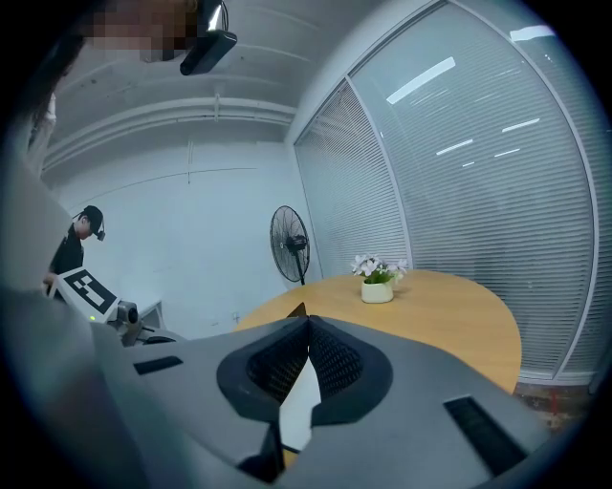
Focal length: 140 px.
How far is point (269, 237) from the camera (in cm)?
169.8
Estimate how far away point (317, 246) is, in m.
1.74
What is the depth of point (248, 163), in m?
1.68
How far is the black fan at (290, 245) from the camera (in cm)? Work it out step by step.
Real size ≈ 38.7 cm
Opposite edges: (271, 249), (308, 242)
Size in the image = sqrt((308 - 271)^2 + (249 - 242)^2) = 38 px
Distance from the camera = focal length * real size / size in the image = 140 * 38.7 / 38 = 142.6 cm
